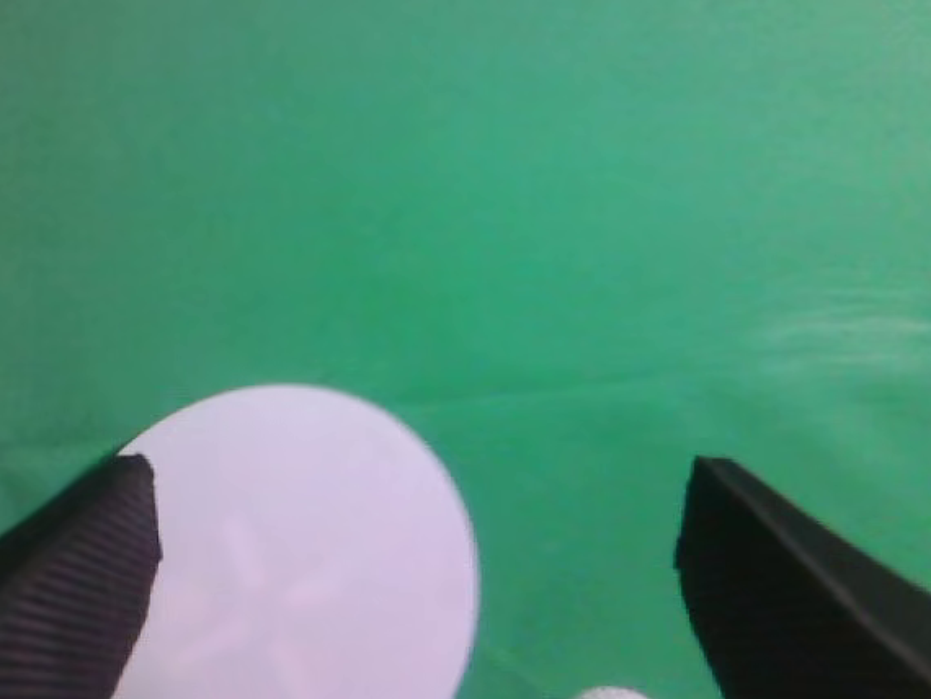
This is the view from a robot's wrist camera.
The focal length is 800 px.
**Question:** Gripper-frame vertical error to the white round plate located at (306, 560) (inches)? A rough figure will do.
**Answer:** 3 inches down

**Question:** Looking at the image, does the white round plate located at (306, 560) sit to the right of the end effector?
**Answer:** no

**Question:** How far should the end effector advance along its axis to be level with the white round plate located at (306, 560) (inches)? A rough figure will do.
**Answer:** roughly 3 inches

